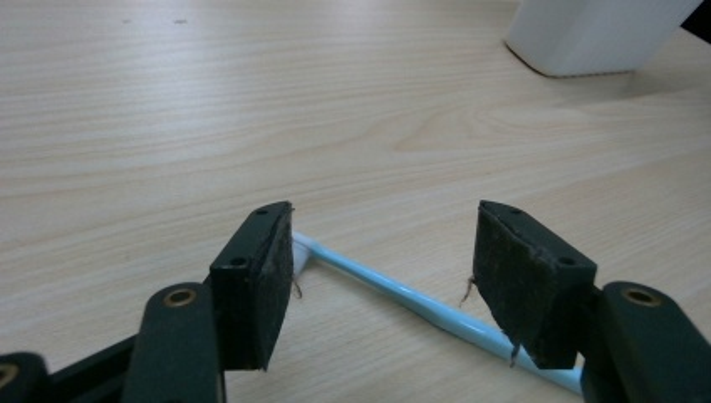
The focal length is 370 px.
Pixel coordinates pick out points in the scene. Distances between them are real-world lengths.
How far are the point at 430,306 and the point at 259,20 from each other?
239 mm

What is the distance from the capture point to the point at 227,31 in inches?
9.95

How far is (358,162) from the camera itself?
7.83 inches

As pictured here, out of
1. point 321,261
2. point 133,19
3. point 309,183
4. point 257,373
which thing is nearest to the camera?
point 257,373

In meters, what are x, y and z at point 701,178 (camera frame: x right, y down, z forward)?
(0.252, -0.017, 0.264)

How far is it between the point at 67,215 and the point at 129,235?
26mm

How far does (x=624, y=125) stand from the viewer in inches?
11.40

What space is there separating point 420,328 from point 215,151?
127mm

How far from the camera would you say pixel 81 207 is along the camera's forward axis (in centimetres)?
14.8

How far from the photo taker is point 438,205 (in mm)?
191

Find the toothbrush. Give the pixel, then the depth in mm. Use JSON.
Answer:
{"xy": [403, 294], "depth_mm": 147}

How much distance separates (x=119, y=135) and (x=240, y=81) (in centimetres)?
7.6

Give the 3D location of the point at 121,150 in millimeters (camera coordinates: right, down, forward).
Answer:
(-110, -24, 170)

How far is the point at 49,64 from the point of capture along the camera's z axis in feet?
0.643

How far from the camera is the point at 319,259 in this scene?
157 mm

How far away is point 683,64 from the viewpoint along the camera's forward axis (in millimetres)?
405

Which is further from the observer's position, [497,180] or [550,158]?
[550,158]

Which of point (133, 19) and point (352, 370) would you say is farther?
point (133, 19)
